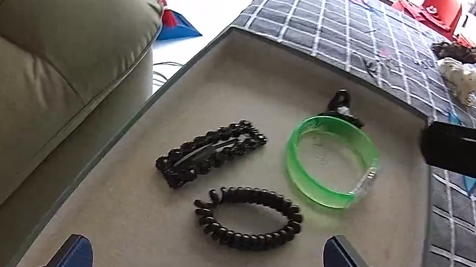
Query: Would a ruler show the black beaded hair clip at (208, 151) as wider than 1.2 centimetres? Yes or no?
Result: Yes.
